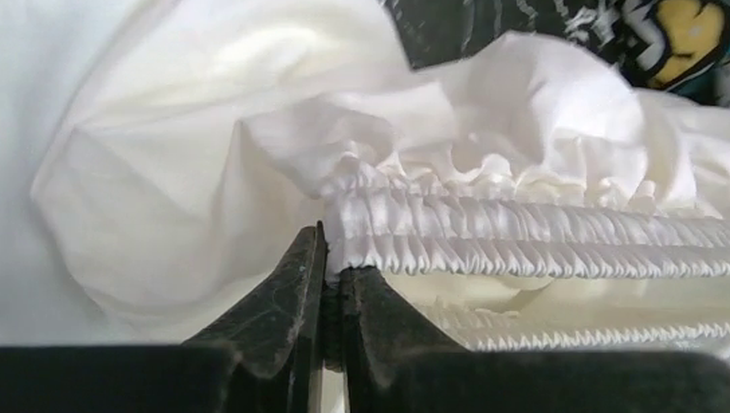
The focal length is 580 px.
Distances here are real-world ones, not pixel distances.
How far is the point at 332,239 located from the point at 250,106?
6.8 centimetres

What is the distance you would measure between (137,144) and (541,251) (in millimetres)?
114

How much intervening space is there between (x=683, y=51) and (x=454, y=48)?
12.7cm

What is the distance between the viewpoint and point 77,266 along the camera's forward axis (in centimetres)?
16.6

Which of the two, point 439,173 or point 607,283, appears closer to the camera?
point 439,173

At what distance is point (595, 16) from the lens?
0.310m

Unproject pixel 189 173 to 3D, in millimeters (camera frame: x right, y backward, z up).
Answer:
(-50, -164, 10)

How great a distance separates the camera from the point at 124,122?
0.540ft

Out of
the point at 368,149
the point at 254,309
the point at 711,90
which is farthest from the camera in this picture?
the point at 711,90

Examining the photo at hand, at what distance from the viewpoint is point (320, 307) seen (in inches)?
4.31

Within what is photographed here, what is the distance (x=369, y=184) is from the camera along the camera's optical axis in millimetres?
142

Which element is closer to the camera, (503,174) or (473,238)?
(473,238)

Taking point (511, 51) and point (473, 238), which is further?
point (511, 51)

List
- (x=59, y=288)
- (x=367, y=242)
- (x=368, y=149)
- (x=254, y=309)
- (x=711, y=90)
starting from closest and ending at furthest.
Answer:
(x=254, y=309) < (x=367, y=242) < (x=368, y=149) < (x=59, y=288) < (x=711, y=90)

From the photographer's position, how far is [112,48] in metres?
0.176

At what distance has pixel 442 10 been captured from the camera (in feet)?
0.858

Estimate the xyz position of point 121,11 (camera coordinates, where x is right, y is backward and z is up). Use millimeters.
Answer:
(-78, -179, 63)

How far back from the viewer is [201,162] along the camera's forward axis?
0.542 ft

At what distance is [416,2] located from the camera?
10.02 inches

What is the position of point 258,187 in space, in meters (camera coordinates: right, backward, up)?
(-0.029, -0.159, 0.005)

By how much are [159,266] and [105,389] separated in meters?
0.141

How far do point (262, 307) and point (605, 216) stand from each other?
0.114 meters

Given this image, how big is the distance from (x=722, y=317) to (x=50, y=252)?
8.58 inches
